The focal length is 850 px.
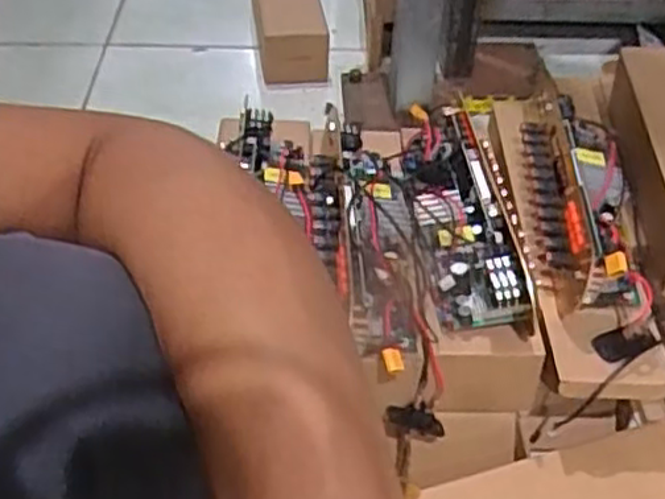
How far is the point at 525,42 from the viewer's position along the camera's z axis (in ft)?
4.135

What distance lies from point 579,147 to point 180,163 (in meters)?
0.599

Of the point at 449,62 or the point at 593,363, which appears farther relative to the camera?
the point at 449,62

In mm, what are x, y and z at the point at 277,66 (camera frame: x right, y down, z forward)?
(-75, -252, 1171)

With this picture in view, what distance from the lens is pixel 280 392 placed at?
0.585 ft

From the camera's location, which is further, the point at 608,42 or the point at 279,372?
the point at 608,42

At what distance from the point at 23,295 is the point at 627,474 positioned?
1.834ft

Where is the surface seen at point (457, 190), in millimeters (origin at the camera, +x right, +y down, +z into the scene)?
(107, -51, 735)

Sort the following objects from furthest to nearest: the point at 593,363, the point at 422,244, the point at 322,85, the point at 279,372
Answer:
the point at 322,85 → the point at 422,244 → the point at 593,363 → the point at 279,372

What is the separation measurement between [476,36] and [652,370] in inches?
28.41

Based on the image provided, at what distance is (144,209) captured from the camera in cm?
24.8

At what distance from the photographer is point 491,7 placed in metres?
1.230

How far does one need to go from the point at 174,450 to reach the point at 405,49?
1.003 meters

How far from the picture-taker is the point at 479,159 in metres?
0.762

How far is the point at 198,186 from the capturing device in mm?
250

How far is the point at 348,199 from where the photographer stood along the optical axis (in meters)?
0.726

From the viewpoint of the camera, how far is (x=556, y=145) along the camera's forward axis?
0.801 meters

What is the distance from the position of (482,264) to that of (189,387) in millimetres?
497

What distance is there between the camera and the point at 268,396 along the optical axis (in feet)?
0.588

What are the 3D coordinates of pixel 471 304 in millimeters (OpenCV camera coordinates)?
(109, 43, 668)

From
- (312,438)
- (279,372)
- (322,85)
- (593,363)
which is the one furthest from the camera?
(322,85)

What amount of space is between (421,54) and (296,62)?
0.169 meters

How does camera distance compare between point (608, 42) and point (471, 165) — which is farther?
point (608, 42)
